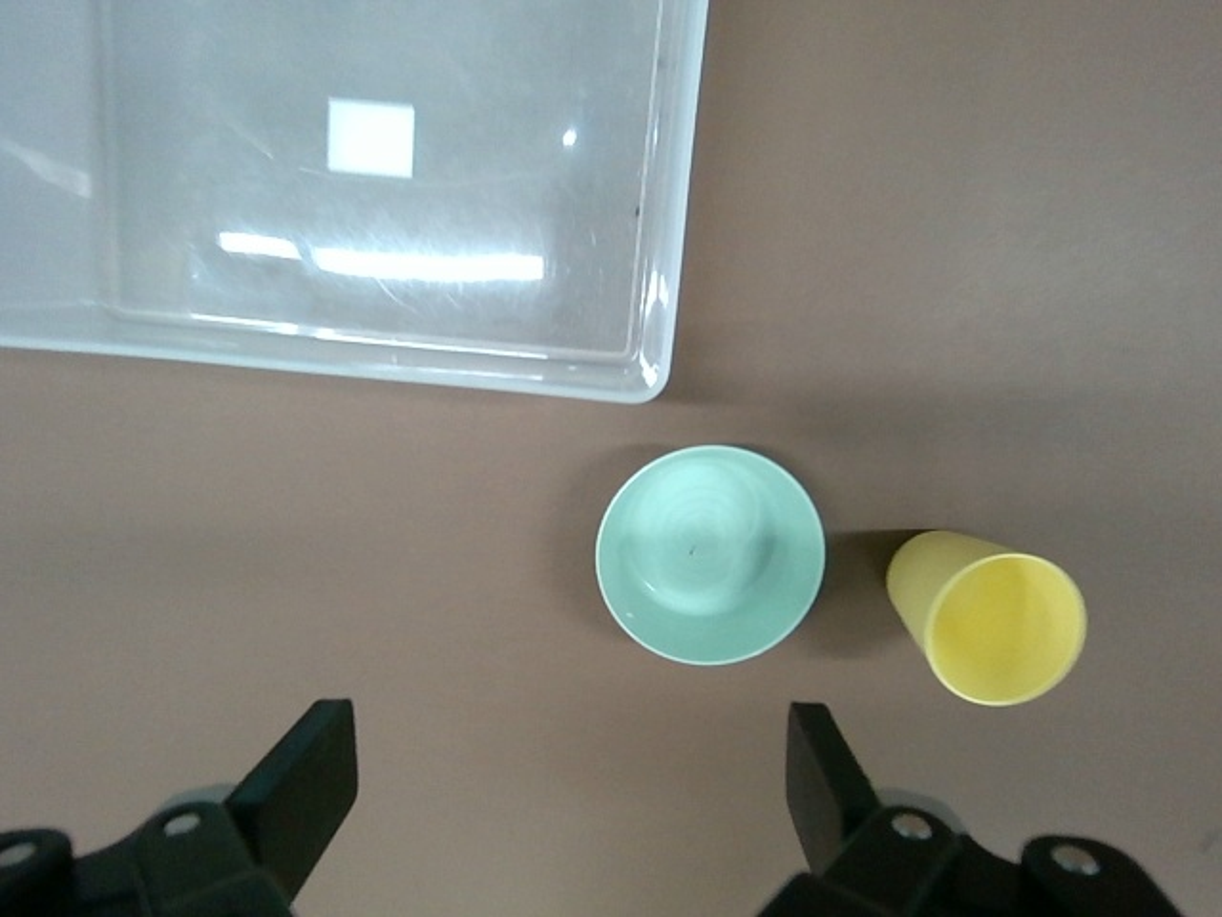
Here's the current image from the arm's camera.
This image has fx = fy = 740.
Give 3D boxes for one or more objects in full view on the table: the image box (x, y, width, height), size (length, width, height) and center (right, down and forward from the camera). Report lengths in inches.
yellow cup: [886, 531, 200, 176], [3.0, 3.0, 3.3], [7.5, 3.0, 15.4] in
mint green bowl: [596, 445, 229, 220], [4.6, 4.5, 1.4], [2.1, 2.1, 16.2] in

